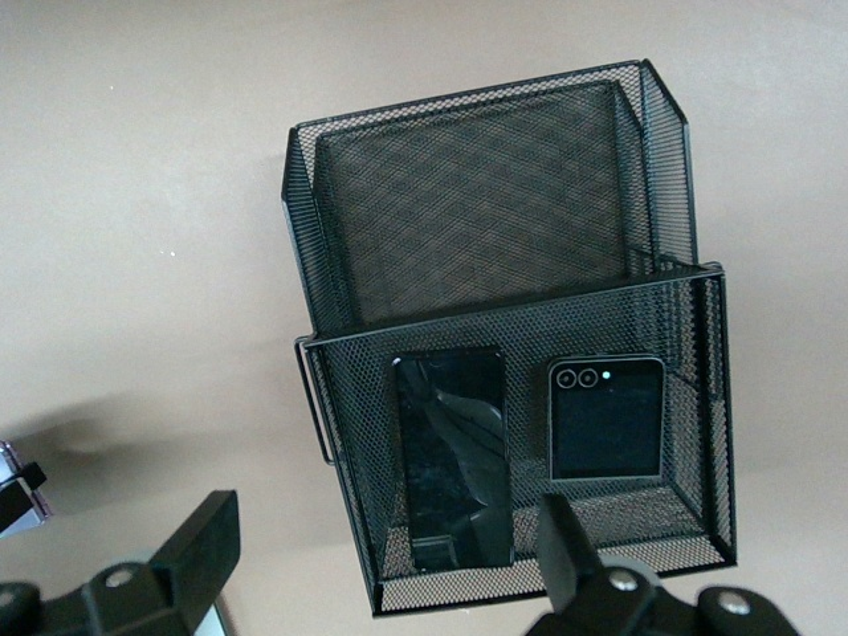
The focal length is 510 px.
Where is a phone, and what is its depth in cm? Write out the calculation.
Location: (452, 400)
Edges: (403, 463), (506, 456)
Apparent span = √((506 − 403)² + (463 − 456)²) = 103 px
Real span ≈ 6.7 cm
Distance = focal length × real span ÷ apparent span = 510 × 6.7 ÷ 103 = 33.2 cm
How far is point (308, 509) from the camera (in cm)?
50.1
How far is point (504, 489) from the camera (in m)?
0.336
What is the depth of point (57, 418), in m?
0.484
